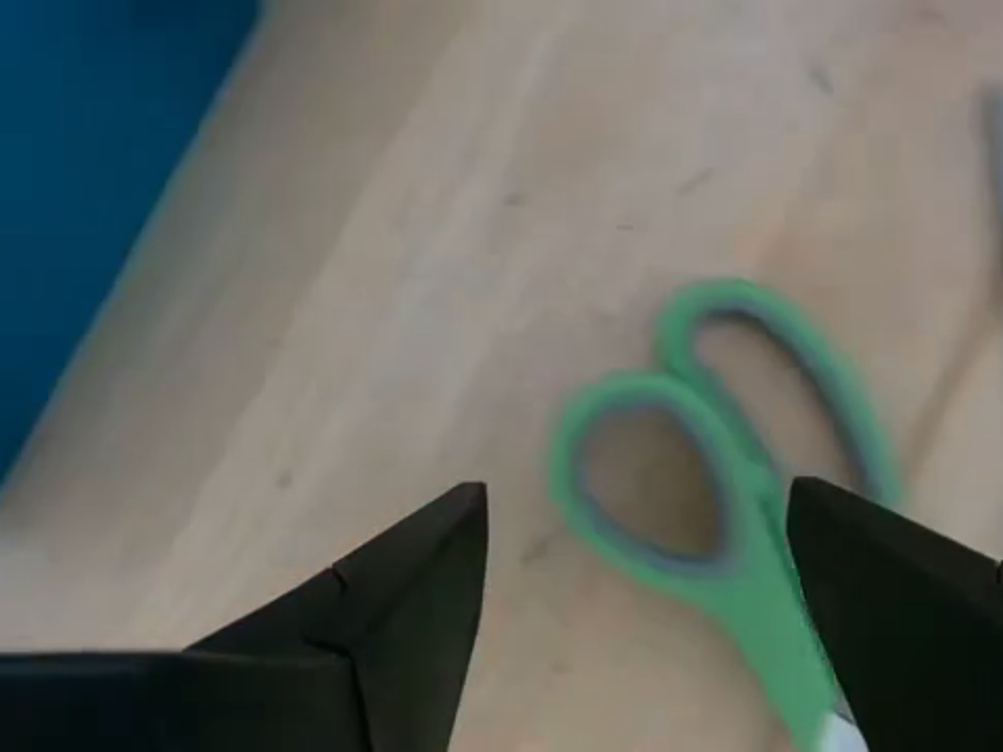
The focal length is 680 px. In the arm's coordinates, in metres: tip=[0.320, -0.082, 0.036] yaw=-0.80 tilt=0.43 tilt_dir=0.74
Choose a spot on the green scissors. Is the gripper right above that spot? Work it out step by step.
Green scissors: pixel (736, 581)
Spot straight below the gripper: (614, 482)
Gap right in the image ≈ 0.024 m
Gap up in the image ≈ -0.020 m
Image right, in the arm's axes = (cos(yaw), sin(yaw)) = (cos(-0.80), sin(-0.80)) = (0.697, -0.717)
Image up, in the arm's axes = (-sin(yaw), cos(yaw)) = (0.717, 0.697)
Move = gap right × image right + gap up × image up = 0.024 × (0.697, -0.717) + (-0.020) × (0.717, 0.697) = (0.002, -0.031) m
New position = tip + move = (0.320, -0.082) + (0.002, -0.031) = (0.322, -0.113) m
Length of the move = √(0.002² + (-0.031)²) = 0.031 m
Lined up (within 0.02 m)? 0.031 ≥ 0.02, so no
